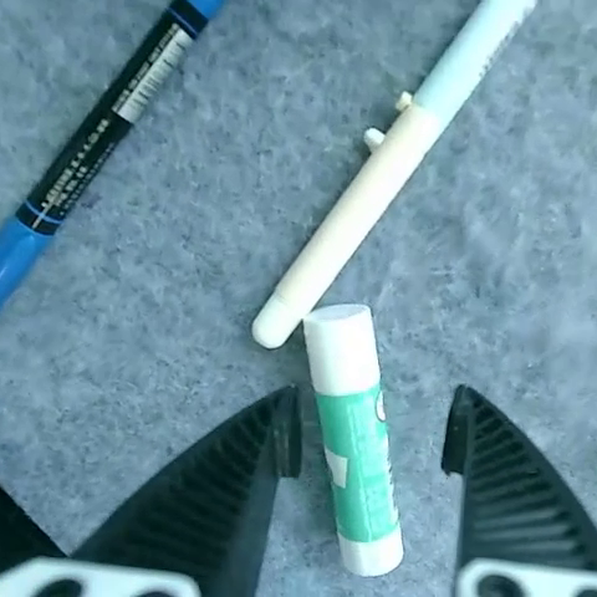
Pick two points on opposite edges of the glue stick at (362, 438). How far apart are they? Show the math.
True size ≈ 1.9 cm
Edges: (323, 445), (387, 435)
Apparent size = sqrt((387 - 323)^2 + (445 - 435)^2) = 65 px
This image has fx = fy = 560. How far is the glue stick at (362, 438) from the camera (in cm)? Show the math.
Depth = focal length * true size / apparent size = 560 * 1.9 / 65 = 16.4 cm
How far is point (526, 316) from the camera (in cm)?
17.1
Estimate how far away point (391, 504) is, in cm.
16.9
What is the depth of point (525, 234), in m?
0.166
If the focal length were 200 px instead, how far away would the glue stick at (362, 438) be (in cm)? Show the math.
Depth = focal length * true size / apparent size = 200 * 1.9 / 65 = 5.8 cm
